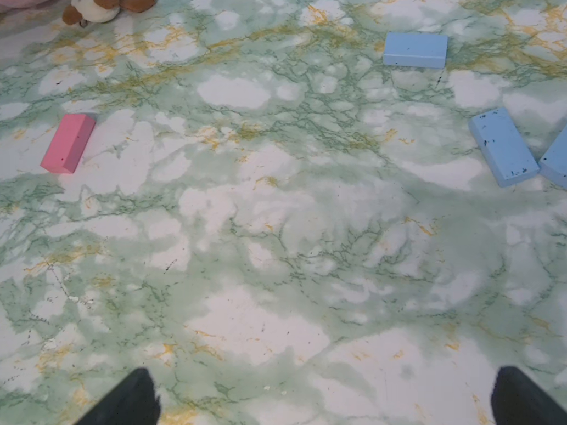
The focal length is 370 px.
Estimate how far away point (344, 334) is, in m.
0.271
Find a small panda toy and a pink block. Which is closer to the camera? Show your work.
Small panda toy: pixel (95, 6), depth ≈ 44.6 cm
Pink block: pixel (77, 125), depth ≈ 38.5 cm
Depths: 38.5 < 44.6
Closer: pink block
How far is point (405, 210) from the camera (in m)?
0.305
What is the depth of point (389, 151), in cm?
33.1
